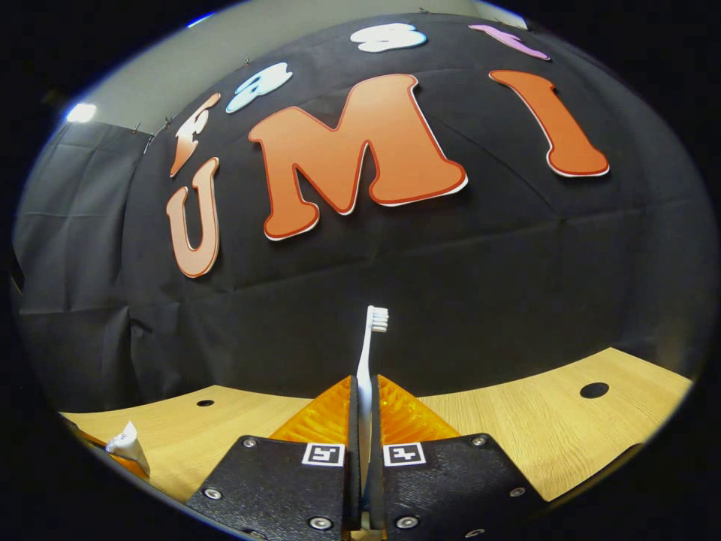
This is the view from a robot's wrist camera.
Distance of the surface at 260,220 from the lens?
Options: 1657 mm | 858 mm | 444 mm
444 mm
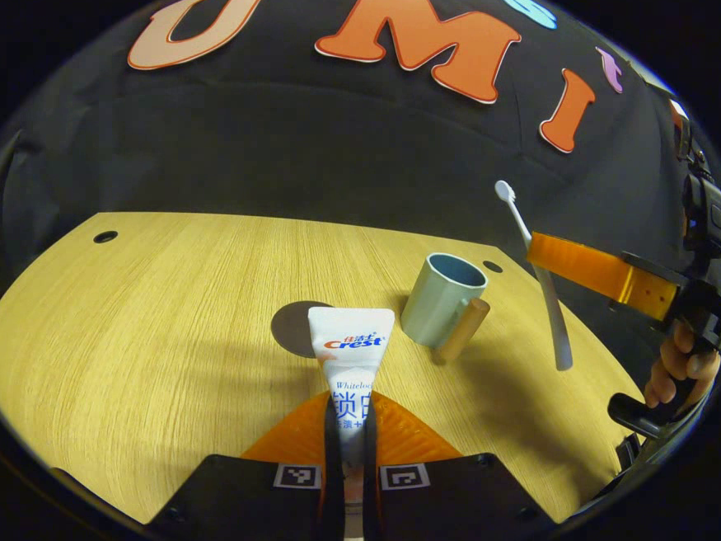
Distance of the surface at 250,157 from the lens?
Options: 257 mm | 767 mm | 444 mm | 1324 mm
444 mm
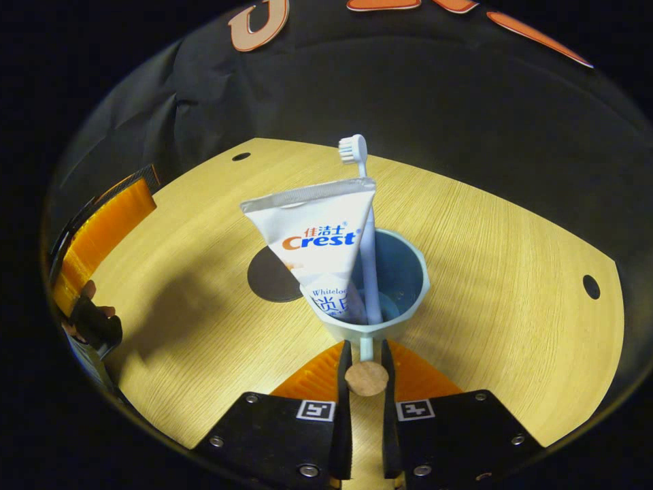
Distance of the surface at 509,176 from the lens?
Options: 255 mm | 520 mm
255 mm
